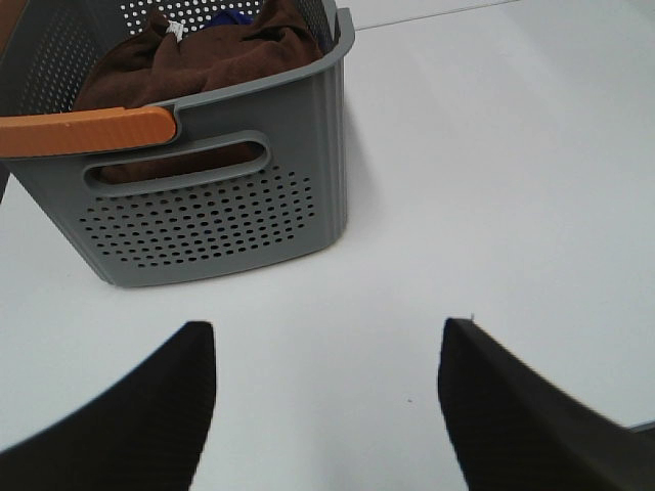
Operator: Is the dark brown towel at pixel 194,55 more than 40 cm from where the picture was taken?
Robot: Yes.
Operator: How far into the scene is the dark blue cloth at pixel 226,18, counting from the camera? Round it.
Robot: 62 cm.
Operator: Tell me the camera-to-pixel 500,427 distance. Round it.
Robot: 9 cm.
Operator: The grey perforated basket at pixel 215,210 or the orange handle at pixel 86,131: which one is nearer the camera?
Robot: The orange handle.
